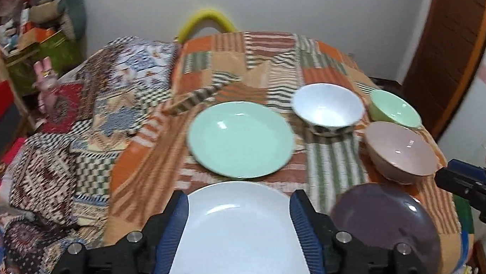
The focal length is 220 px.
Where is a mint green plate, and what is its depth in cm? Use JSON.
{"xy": [236, 139], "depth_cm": 38.3}
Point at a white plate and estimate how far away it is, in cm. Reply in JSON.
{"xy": [238, 273], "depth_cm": 21.4}
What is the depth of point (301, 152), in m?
0.358
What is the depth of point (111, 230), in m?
0.258
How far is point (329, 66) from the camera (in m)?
0.649
